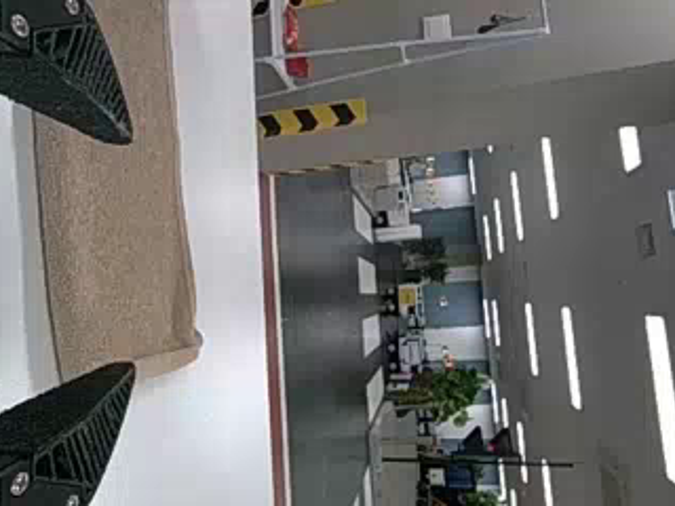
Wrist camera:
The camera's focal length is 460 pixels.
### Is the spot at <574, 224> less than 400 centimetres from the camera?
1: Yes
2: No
2

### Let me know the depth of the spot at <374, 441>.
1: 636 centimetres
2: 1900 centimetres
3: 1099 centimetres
1

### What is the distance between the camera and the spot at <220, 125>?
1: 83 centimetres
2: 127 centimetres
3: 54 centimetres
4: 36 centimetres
3

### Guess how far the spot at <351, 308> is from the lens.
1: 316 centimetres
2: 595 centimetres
2

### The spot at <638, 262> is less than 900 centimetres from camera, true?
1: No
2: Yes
2

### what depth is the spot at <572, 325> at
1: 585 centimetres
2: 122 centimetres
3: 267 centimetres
1

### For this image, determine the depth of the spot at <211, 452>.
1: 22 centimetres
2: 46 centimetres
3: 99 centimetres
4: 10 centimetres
2

